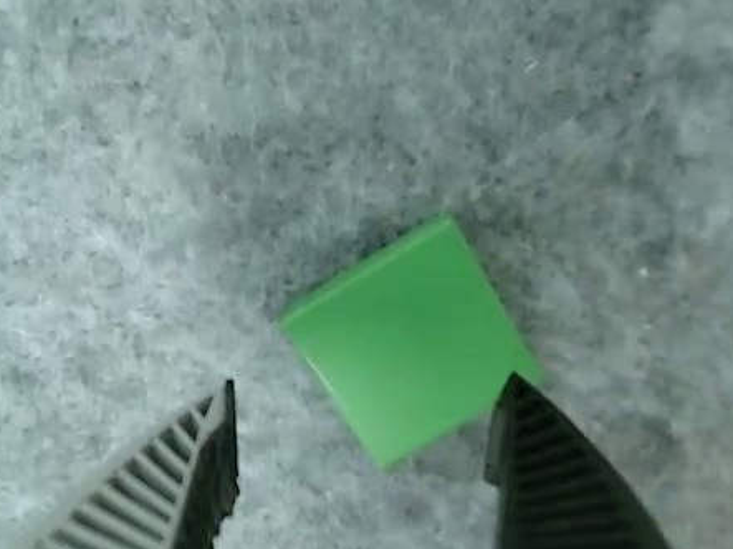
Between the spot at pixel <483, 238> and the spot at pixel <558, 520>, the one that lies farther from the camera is the spot at pixel <483, 238>.
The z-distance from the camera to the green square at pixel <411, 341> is 13 cm.
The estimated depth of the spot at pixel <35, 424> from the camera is 14 cm.
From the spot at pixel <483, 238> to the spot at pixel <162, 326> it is 6 cm.
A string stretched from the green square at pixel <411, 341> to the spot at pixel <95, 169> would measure 6 cm.
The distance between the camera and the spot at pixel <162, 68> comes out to 13 cm.
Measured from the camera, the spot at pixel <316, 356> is 13 cm away.
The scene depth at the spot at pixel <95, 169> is 13 cm.
